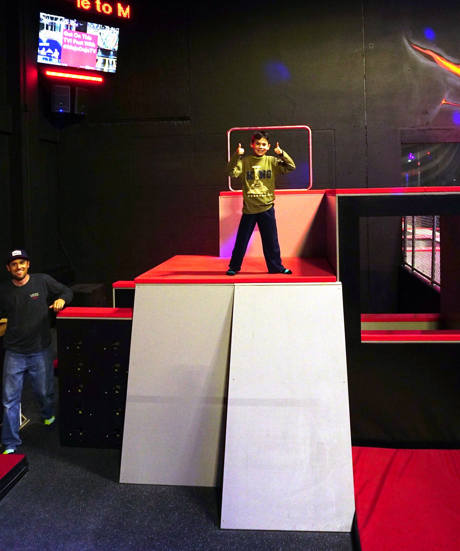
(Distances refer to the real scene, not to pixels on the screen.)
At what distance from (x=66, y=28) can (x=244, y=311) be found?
574 cm

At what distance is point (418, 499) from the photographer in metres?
3.11

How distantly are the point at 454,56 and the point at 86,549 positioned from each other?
779 cm

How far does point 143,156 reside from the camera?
8000 mm

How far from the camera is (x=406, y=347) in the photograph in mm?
3787

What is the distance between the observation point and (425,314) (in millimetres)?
5000

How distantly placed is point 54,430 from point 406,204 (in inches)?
132

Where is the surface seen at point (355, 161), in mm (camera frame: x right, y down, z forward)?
(1870, -1705, 7738)

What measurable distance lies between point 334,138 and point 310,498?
19.2 ft

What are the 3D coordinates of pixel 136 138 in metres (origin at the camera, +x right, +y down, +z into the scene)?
(-1.44, -2.12, 7.98)

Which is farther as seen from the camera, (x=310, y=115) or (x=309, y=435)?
(x=310, y=115)

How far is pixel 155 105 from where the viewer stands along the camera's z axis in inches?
312

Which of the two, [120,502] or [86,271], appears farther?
[86,271]

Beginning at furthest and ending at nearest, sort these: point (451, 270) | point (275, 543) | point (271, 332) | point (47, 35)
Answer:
1. point (47, 35)
2. point (451, 270)
3. point (271, 332)
4. point (275, 543)

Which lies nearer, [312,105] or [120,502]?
[120,502]

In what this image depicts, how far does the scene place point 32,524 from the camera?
3.05 metres

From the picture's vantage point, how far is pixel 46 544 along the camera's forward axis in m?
2.87

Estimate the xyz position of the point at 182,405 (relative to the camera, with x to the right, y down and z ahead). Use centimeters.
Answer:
(-32, 89, 353)

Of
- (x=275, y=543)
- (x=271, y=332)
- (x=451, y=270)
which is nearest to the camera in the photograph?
(x=275, y=543)

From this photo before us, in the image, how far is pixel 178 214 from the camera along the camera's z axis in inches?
316

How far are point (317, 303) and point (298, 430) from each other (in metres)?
0.86

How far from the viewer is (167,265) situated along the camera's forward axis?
460cm

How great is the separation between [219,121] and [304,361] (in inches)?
210
